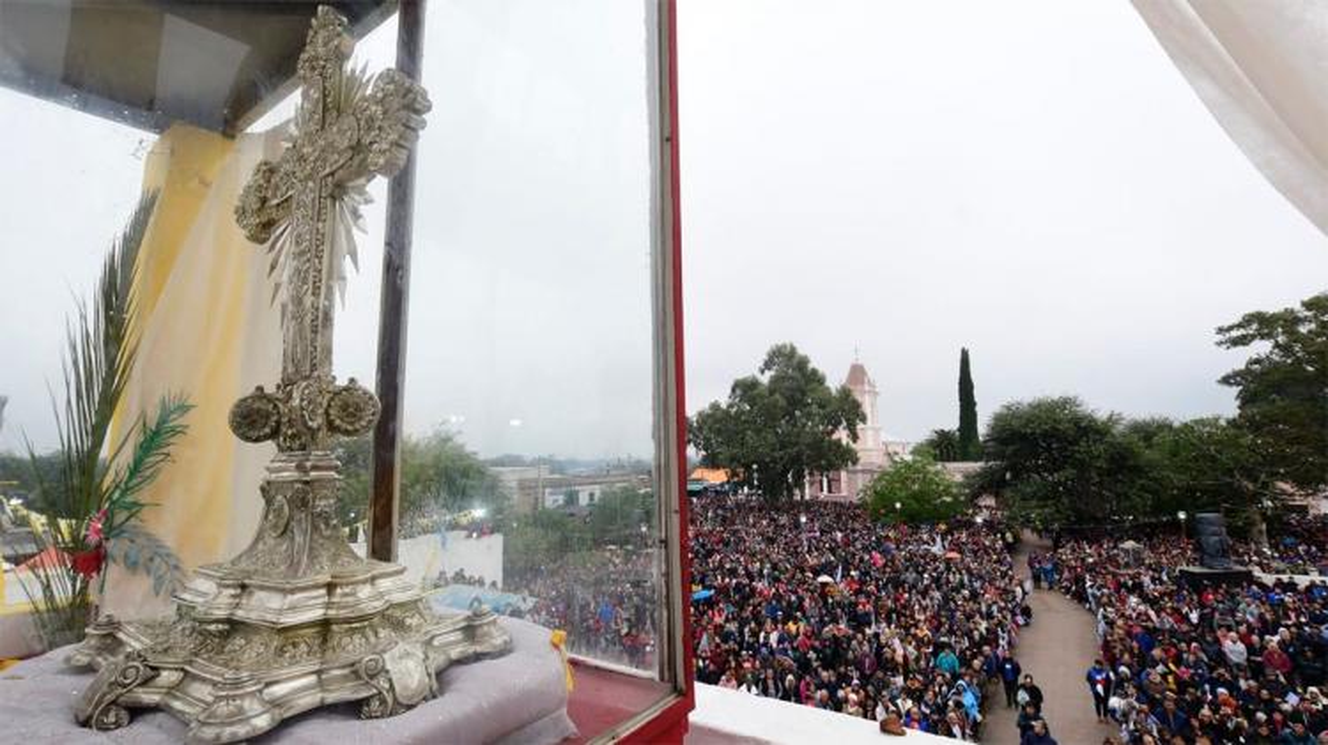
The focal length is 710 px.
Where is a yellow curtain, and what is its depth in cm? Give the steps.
Location: (199, 353)
Endpoints: (156, 614), (209, 133)
Span in the image = √((209 − 156)² + (614 − 133)²) = 484 px
True span ≈ 106.1 cm
Distance = focal length × true span ÷ span in the image = 710 × 106.1 ÷ 484 = 155.6 cm
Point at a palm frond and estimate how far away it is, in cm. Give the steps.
Location: (87, 427)
Endpoints: (48, 643), (147, 193)
Span in the image = √((147 − 48)² + (643 − 193)²) = 461 px
True span ≈ 84.1 cm
Distance = focal length × true span ÷ span in the image = 710 × 84.1 ÷ 461 = 129.5 cm
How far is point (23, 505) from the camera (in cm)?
118.2
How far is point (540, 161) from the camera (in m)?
1.631
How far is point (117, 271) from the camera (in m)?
1.368
